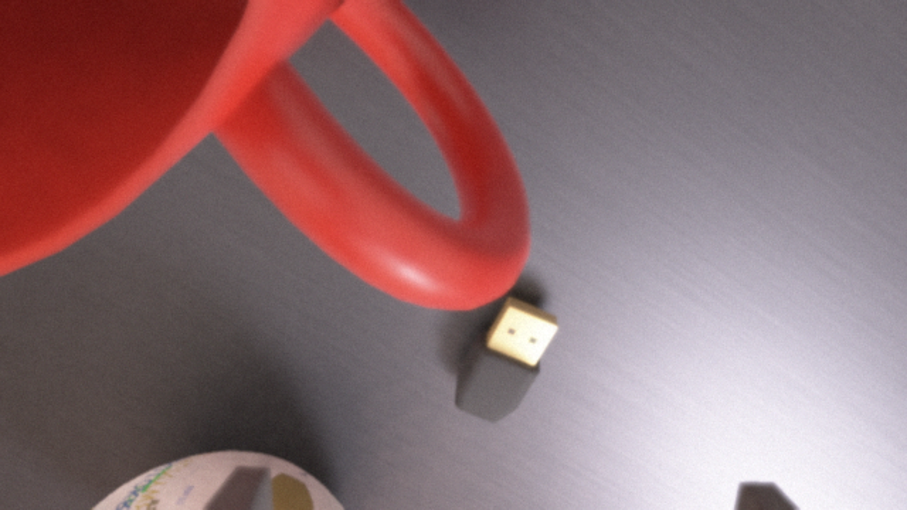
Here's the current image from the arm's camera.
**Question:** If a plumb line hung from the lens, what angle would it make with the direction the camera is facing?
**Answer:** 29°.

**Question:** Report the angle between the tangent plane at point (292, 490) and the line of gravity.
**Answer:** 22°.

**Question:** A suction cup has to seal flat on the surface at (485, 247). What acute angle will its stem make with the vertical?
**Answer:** 84°.

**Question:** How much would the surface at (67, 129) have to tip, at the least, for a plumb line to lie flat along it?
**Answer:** 1°.

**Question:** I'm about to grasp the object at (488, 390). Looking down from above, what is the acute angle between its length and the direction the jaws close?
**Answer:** 69°.

